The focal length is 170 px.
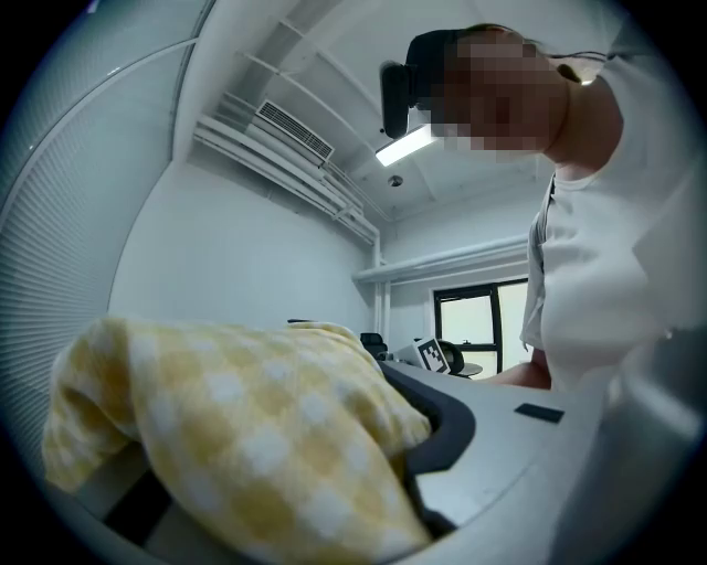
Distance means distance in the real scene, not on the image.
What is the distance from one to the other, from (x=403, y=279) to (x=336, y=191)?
1.72m

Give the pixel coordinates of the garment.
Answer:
(244, 443)

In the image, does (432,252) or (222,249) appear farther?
(432,252)

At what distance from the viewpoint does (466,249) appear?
1759 mm

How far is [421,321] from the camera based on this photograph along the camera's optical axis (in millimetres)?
2389

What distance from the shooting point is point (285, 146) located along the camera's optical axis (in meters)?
1.40

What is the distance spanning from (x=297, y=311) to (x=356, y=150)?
2.31 metres

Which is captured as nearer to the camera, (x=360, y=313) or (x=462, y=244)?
(x=462, y=244)

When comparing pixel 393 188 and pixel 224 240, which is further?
pixel 393 188

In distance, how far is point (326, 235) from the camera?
2.55 metres

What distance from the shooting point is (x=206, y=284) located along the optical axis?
1.25m

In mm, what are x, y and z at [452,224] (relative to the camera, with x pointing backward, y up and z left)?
(-2263, 870, -1476)

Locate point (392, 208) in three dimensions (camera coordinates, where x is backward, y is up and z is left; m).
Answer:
(-2.943, 1.383, -0.704)

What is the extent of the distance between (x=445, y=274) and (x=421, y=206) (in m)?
1.26

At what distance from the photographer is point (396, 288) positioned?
281.3cm

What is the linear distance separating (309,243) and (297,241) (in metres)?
0.20

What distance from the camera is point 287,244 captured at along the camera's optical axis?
2019 millimetres

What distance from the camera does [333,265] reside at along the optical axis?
254.6cm
